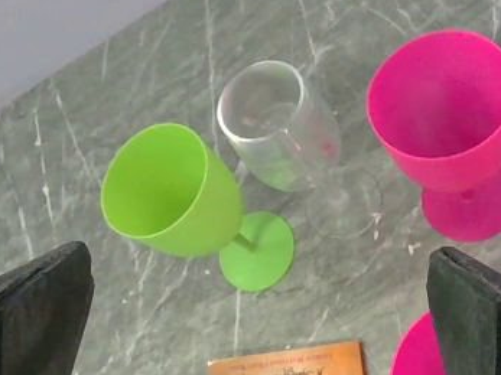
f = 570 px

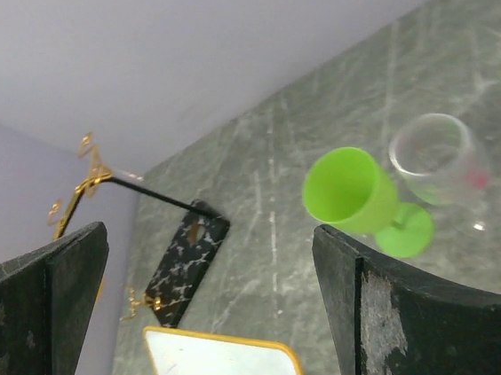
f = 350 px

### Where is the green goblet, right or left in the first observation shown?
left

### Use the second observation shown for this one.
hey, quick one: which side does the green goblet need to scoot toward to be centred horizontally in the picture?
left

